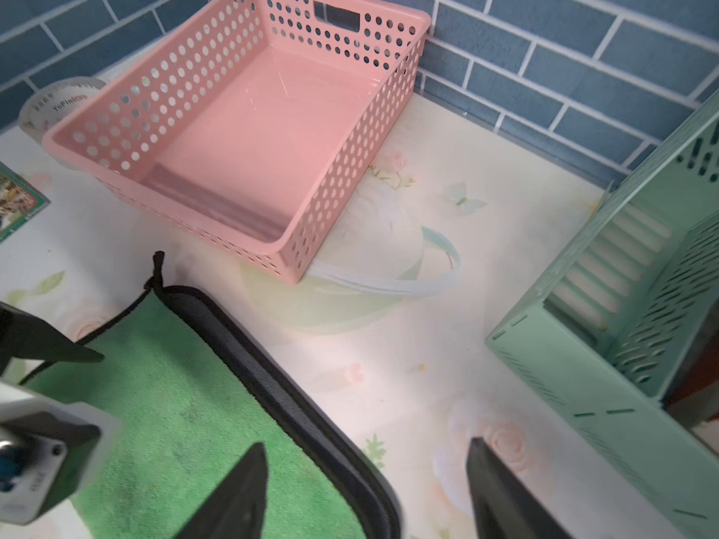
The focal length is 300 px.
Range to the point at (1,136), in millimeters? 398 mm.
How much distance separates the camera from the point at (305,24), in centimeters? Roughly 41.5 cm from the viewpoint.
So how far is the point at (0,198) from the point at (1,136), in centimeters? Approximately 11.5 cm.
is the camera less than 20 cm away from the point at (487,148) no
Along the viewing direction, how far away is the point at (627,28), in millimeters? It's roughly 287 mm from the lens.
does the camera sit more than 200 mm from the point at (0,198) yes
